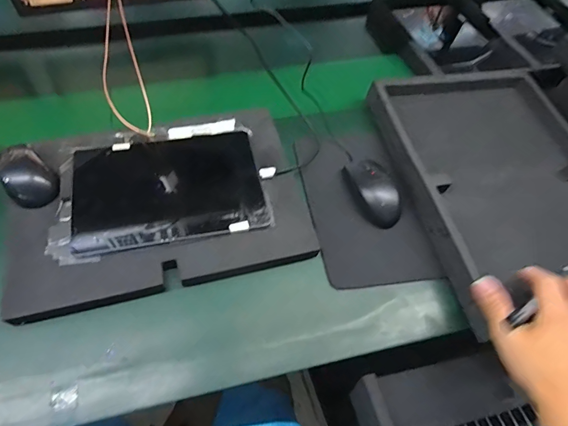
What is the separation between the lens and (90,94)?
658mm

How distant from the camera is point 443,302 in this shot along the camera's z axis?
0.495 metres

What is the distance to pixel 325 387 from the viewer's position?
0.899 meters

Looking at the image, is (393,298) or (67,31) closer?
(393,298)

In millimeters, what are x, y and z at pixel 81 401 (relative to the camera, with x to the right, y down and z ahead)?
(-221, 205, 376)

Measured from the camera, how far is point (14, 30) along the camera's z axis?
64.5cm

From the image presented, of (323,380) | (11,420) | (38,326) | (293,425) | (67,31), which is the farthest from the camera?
(323,380)

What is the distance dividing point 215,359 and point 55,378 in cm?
17.9

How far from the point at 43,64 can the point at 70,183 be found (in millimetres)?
416

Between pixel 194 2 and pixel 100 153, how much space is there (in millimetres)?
413

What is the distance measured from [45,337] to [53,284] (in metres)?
0.062

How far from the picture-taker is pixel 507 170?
601 mm

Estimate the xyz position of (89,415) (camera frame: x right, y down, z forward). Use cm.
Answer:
(-20.8, 21.6, 37.1)

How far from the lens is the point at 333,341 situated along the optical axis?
0.446m

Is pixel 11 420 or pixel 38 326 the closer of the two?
pixel 11 420

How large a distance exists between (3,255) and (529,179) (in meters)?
0.751

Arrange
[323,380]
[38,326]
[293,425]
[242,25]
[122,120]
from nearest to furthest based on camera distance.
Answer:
[38,326] < [122,120] < [293,425] < [242,25] < [323,380]

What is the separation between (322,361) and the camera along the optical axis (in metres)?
0.435

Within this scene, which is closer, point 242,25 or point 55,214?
point 55,214

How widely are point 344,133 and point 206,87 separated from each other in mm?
267

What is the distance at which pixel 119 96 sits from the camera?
0.632 meters

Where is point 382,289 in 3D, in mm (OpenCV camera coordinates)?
(125, 99, 491)

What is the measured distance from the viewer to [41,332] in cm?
40.2
